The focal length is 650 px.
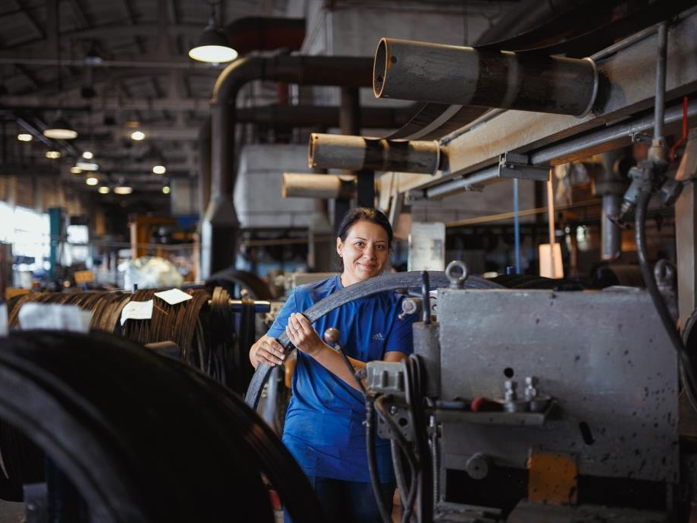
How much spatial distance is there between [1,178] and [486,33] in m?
16.6

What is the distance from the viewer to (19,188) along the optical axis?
20632 millimetres

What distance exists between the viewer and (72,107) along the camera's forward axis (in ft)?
41.0

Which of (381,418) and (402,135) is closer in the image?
(381,418)

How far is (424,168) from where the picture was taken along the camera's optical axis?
3.09 meters

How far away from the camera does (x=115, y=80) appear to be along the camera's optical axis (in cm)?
1438

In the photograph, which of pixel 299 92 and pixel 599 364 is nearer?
pixel 599 364

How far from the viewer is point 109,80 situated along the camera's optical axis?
48.3 feet

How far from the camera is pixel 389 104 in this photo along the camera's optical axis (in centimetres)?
1018

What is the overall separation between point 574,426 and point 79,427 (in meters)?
0.88

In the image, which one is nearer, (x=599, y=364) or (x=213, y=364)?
(x=599, y=364)

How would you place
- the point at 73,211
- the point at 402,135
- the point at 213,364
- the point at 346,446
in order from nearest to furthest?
the point at 346,446
the point at 402,135
the point at 213,364
the point at 73,211

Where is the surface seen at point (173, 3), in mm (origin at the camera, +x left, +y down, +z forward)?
(3693, -5435, 13626)

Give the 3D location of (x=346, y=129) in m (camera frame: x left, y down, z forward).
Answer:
(0.03, -1.57, 7.72)

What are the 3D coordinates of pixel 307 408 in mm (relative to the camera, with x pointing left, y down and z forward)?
(129, 458, 2011)

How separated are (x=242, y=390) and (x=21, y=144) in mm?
16507

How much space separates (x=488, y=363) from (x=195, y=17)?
1505cm

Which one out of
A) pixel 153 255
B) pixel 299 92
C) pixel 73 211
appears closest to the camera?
pixel 299 92

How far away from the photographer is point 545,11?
4.88 m

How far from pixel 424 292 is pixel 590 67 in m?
0.91

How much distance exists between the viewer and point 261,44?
35.8 ft

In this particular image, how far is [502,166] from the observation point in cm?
246

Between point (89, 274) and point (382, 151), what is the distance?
11.6ft
